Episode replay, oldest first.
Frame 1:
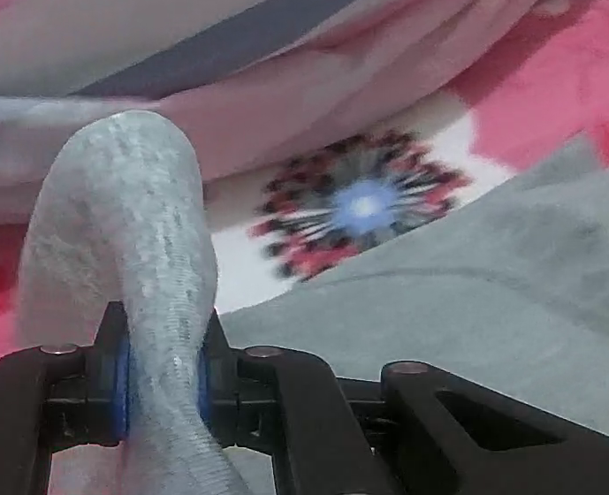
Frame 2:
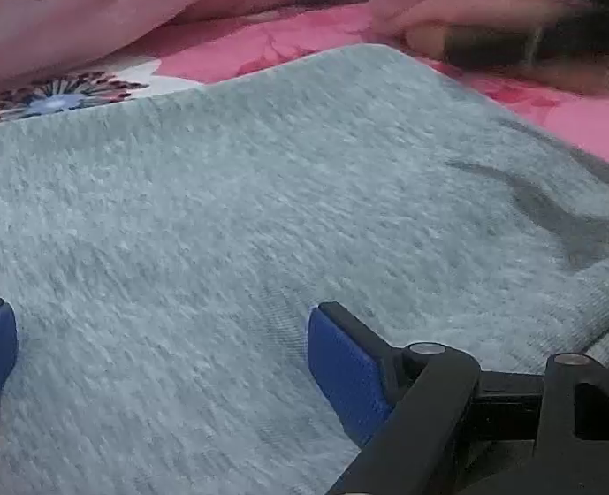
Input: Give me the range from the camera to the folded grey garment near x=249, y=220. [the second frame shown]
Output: roughly 0.198 metres
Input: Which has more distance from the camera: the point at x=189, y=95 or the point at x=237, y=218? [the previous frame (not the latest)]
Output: the point at x=237, y=218
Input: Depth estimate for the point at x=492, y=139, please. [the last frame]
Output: roughly 0.242 metres
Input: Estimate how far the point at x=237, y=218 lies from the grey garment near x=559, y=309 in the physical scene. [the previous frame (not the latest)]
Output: roughly 0.199 metres
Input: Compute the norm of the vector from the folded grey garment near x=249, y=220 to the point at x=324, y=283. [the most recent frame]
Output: roughly 0.038 metres
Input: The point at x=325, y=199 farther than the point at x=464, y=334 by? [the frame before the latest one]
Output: roughly 0.106 metres
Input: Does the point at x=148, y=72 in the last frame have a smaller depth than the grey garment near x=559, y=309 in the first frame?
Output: no
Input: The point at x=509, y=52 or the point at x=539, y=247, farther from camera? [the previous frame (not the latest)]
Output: the point at x=509, y=52
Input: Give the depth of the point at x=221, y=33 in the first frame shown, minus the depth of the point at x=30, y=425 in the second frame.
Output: 0.190 metres
